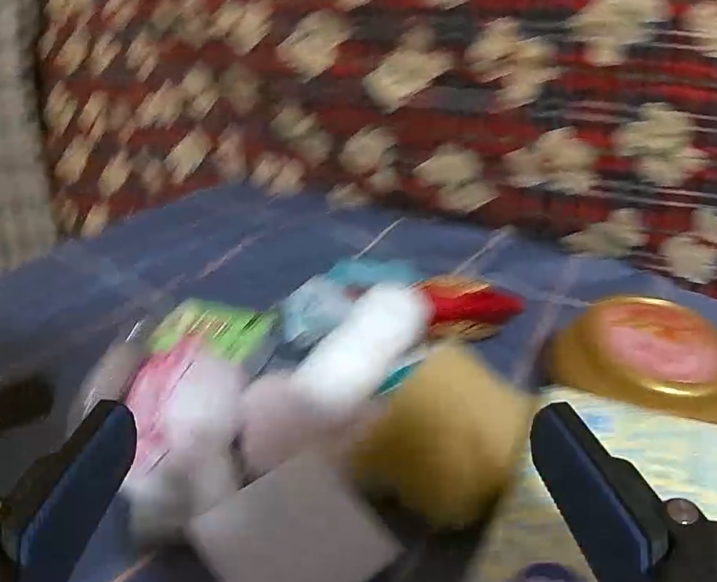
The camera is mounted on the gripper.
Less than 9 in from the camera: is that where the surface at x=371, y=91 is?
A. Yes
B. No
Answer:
B. No
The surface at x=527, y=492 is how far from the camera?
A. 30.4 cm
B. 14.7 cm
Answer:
B. 14.7 cm
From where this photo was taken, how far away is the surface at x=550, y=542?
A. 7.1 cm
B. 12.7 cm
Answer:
B. 12.7 cm
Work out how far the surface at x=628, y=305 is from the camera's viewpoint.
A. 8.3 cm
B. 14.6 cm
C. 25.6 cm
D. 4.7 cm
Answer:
C. 25.6 cm
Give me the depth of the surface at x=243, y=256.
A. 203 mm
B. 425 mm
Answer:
B. 425 mm
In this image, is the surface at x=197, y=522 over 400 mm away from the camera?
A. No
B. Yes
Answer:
A. No
